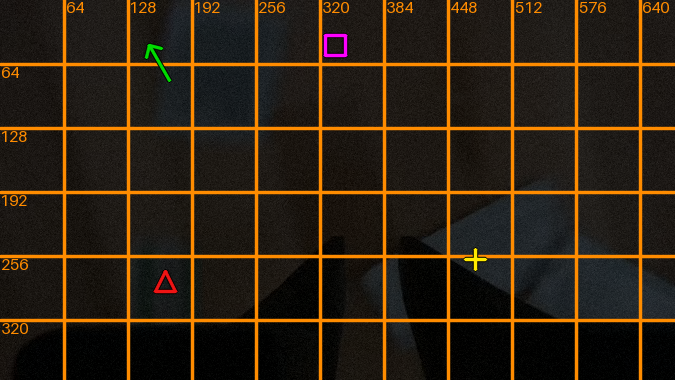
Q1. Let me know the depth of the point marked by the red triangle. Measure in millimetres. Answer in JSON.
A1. {"result_mm": 154}

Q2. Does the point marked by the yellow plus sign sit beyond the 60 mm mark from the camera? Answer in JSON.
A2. {"result": true}

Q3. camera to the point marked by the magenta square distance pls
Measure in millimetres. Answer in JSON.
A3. {"result_mm": 142}

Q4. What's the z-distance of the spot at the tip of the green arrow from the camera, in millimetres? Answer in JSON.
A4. {"result_mm": 147}

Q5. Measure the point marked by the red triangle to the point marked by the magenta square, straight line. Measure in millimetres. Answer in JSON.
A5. {"result_mm": 128}

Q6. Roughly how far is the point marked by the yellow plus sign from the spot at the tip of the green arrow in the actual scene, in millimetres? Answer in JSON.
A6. {"result_mm": 167}

